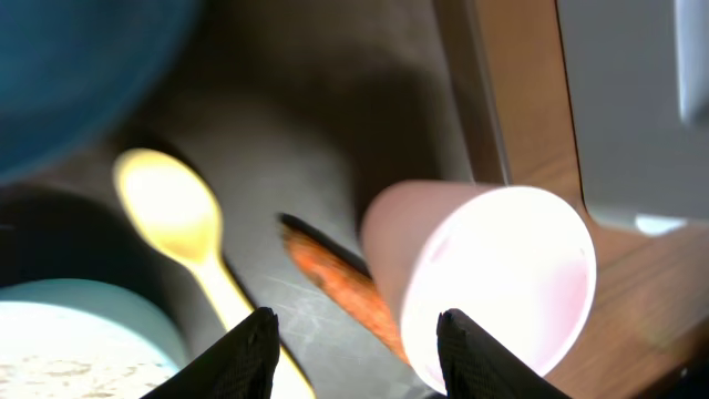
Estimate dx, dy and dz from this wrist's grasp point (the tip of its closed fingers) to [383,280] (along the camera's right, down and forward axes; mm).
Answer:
(11, -2, 45)

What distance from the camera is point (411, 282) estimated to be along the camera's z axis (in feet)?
0.366

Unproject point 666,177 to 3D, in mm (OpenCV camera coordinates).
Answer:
(157, -12, 181)

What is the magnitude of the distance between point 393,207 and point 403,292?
53 mm

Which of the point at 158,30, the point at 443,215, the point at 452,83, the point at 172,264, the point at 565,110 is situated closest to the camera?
the point at 443,215

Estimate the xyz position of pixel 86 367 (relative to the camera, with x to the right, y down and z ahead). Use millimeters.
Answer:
(-119, 74, 157)

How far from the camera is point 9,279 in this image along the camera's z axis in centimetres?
15.4

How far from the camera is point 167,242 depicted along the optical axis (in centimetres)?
16.2

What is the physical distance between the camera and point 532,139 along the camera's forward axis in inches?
8.39

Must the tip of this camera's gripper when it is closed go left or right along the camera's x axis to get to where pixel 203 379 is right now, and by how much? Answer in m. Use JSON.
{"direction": "left", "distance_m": 0.025}

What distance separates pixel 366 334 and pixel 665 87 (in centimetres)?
19.5

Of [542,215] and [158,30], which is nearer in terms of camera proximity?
[542,215]

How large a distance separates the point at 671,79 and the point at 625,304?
17.4 centimetres

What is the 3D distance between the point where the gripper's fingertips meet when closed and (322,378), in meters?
0.131

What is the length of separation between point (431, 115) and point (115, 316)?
16.8cm

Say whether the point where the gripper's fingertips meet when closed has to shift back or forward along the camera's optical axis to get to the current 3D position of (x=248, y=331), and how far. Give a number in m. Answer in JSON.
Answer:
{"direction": "back", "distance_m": 0.018}

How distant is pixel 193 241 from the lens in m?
0.166

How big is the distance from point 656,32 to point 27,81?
270mm

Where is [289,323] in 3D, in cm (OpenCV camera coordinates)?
(-3.6, 6.6, 19.3)

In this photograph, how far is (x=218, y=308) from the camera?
17.8 cm

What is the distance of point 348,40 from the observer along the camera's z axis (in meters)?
0.173

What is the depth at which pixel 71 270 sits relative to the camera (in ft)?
0.523

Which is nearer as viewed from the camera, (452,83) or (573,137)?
(452,83)

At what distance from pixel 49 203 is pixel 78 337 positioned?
0.191ft

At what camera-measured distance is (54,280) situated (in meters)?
0.153

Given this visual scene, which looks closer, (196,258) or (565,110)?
(196,258)

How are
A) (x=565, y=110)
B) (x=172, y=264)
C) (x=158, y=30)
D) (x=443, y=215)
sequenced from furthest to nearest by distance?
(x=565, y=110)
(x=172, y=264)
(x=158, y=30)
(x=443, y=215)
